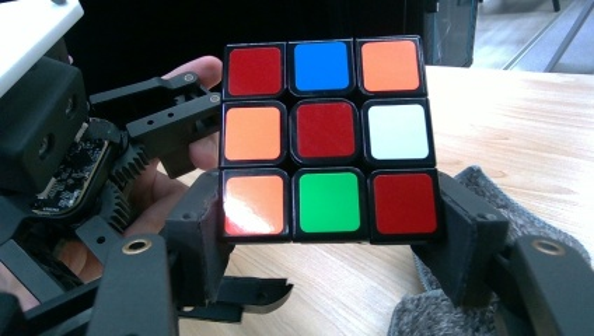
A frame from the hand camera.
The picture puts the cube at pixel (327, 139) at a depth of 8.2 cm.
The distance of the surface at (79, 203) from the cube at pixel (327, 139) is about 10.5 cm.
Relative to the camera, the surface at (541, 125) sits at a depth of 33.7 cm.
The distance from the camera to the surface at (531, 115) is 35.5 cm.
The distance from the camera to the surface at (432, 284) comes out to 20.1 cm.
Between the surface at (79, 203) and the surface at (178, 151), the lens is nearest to the surface at (79, 203).
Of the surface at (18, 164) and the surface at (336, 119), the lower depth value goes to the surface at (336, 119).
